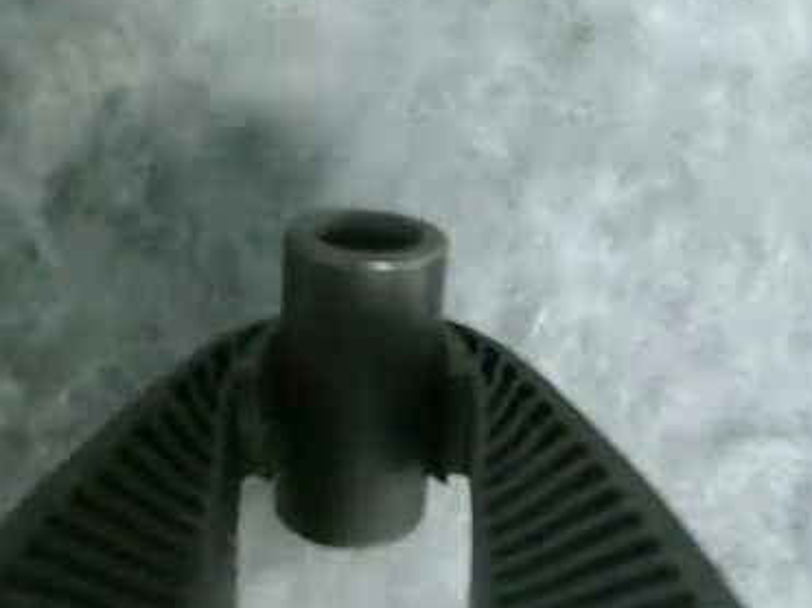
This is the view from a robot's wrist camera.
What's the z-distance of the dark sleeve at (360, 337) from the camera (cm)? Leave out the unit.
10.7
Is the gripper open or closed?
Closed around an object
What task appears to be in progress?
The gripper appears to be holding a hollow cylindrical part, perhaps to pick it up or place it.
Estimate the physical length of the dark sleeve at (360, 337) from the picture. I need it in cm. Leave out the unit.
3.9
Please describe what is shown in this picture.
Two dark, ribbed gripper fingers hold a dark, hollow cylindrical part above a mottled, pale grey surface.
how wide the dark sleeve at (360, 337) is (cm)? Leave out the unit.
2.4
